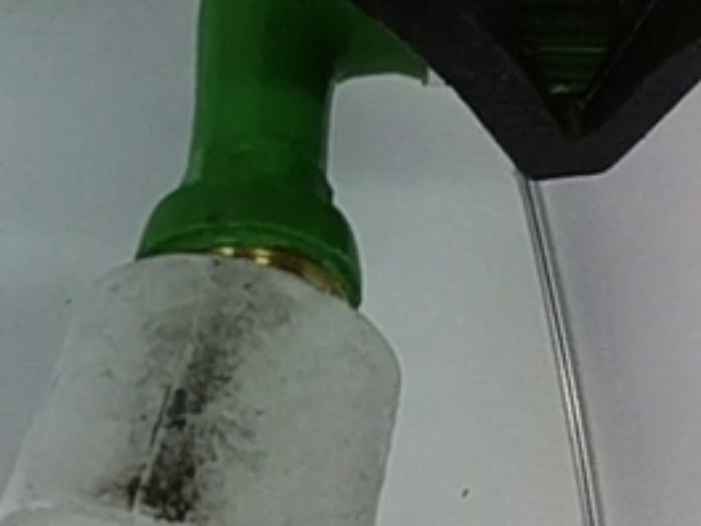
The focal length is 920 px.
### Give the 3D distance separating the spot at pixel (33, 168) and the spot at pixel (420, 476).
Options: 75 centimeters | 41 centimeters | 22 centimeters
22 centimeters

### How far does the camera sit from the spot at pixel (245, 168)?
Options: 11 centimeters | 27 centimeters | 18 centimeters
11 centimeters

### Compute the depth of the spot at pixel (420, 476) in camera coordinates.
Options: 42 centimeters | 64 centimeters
42 centimeters

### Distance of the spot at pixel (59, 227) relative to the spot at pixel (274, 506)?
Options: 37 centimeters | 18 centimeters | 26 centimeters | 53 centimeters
26 centimeters

